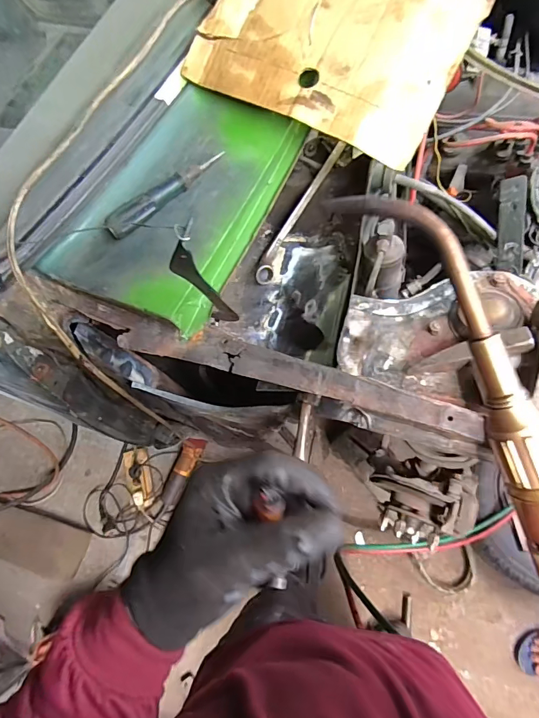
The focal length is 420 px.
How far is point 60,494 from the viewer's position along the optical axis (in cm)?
145.6

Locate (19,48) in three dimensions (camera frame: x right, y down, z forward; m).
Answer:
(-0.272, -0.337, 0.455)

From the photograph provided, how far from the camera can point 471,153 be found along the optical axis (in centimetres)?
81.3

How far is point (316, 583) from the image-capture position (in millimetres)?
1293

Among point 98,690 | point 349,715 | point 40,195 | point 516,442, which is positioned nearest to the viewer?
point 516,442

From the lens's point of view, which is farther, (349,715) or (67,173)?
(67,173)

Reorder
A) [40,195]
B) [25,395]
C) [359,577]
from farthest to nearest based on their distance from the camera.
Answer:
[359,577] > [25,395] > [40,195]

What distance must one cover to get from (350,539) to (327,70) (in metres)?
1.251

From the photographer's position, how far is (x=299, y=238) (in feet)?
2.035

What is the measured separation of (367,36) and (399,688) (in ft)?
2.090

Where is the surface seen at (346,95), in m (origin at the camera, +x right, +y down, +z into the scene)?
(0.086, -0.293, 0.466)

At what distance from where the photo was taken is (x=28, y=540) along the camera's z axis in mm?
1356

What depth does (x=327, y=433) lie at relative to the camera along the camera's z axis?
1.422 meters

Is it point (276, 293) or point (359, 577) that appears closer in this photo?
point (276, 293)

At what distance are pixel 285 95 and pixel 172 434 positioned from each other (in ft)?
2.220

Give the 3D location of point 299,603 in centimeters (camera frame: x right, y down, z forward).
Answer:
(5.2, 42.7, 73.2)

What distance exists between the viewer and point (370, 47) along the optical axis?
0.461 meters

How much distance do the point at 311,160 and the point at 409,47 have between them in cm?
19.1

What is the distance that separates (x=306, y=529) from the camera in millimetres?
246

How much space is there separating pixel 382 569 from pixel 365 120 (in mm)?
1267

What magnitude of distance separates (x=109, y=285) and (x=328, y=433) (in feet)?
3.551

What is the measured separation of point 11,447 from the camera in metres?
1.482

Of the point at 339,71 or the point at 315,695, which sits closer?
the point at 315,695
